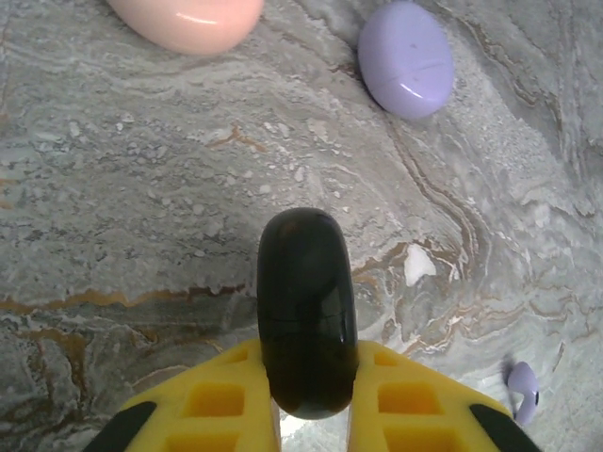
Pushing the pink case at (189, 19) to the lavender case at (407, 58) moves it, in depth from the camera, farther
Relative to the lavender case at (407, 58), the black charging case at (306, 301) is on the left in the image.
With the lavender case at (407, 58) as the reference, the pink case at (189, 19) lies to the left in the picture.
